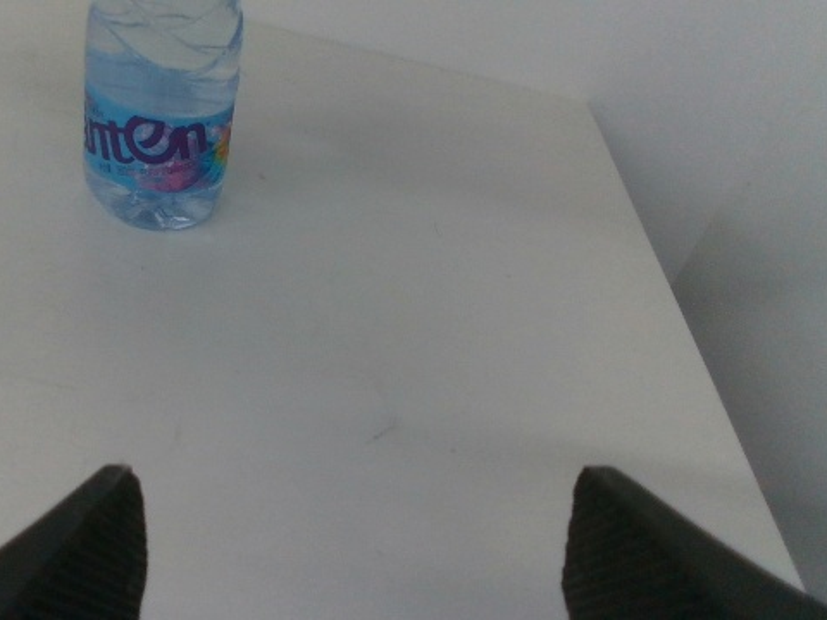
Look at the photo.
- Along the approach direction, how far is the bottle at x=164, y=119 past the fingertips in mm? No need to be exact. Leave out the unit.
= 244
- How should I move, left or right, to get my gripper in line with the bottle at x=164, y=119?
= left
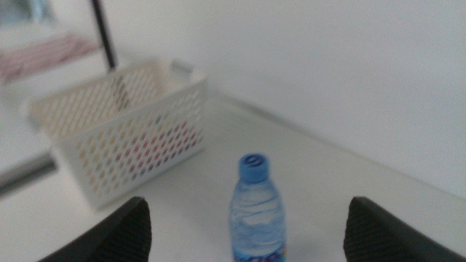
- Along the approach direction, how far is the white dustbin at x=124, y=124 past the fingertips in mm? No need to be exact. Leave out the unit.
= 362
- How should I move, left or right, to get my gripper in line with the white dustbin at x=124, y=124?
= left
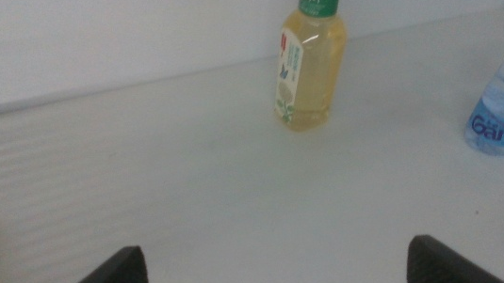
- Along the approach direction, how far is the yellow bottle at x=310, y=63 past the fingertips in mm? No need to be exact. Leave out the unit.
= 369
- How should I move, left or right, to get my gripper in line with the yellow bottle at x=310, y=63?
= right
